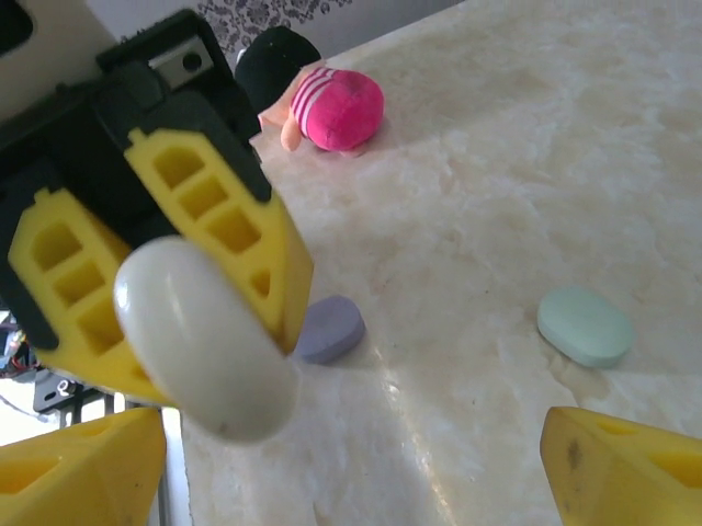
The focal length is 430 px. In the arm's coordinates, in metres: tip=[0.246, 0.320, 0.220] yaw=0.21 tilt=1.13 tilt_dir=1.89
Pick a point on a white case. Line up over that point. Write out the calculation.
White case: at (203, 334)
Spot straight below the gripper: below the picture
Gap right in the picture ≈ -0.023 m
Gap up in the picture ≈ 0.011 m
Picture right, in the arm's axes = (cos(yaw), sin(yaw)) = (cos(0.21), sin(0.21)) = (0.978, 0.208)
Picture up, in the arm's axes = (-sin(yaw), cos(yaw)) = (-0.208, 0.978)
Move = gap right * picture right + gap up * picture up = -0.023 * (0.978, 0.208) + 0.011 * (-0.208, 0.978) = (-0.025, 0.006) m
New position = tip + move = (0.246, 0.320) + (-0.025, 0.006) = (0.221, 0.326) m
Length of the move = sqrt((-0.025)^2 + 0.006^2) = 0.026 m
Lined up already (within 0.02 m)? 0.026 >= 0.02, so no
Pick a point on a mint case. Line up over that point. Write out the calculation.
Mint case: at (585, 326)
Spot straight below the gripper: below the picture
Gap right in the picture ≈ 0.114 m
Gap up in the picture ≈ 0.112 m
Picture right, in the arm's axes = (cos(yaw), sin(yaw)) = (cos(0.21), sin(0.21)) = (0.978, 0.208)
Picture up, in the arm's axes = (-sin(yaw), cos(yaw)) = (-0.208, 0.978)
Move = gap right * picture right + gap up * picture up = 0.114 * (0.978, 0.208) + 0.112 * (-0.208, 0.978) = (0.088, 0.133) m
New position = tip + move = (0.246, 0.320) + (0.088, 0.133) = (0.334, 0.453) m
Length of the move = sqrt(0.088^2 + 0.133^2) = 0.159 m
Lined up already (within 0.02 m)? 0.159 >= 0.02, so no
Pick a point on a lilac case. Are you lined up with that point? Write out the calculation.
Lilac case: at (329, 329)
Spot straight below the gripper: below the picture
Gap right in the picture ≈ -0.058 m
Gap up in the picture ≈ 0.132 m
Picture right, in the arm's axes = (cos(yaw), sin(yaw)) = (cos(0.21), sin(0.21)) = (0.978, 0.208)
Picture up, in the arm's axes = (-sin(yaw), cos(yaw)) = (-0.208, 0.978)
Move = gap right * picture right + gap up * picture up = -0.058 * (0.978, 0.208) + 0.132 * (-0.208, 0.978) = (-0.084, 0.117) m
New position = tip + move = (0.246, 0.320) + (-0.084, 0.117) = (0.162, 0.437) m
Length of the move = sqrt((-0.084)^2 + 0.117^2) = 0.144 m
Lined up (within 0.02 m)? 0.144 >= 0.02, so no
